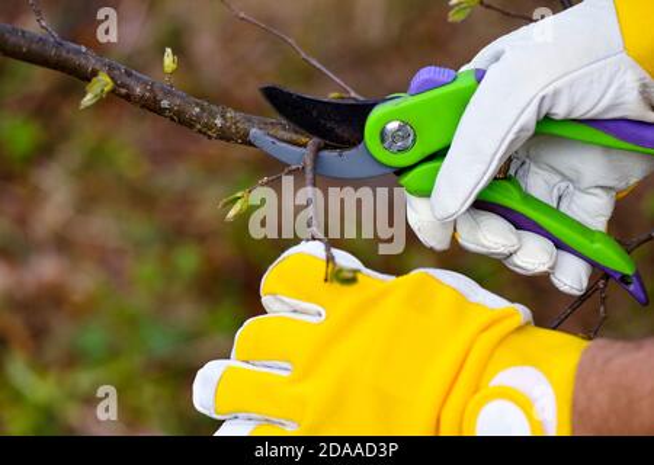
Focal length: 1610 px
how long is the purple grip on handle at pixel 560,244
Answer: 0.101 m.
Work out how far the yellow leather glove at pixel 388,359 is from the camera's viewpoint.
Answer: 0.749 m.
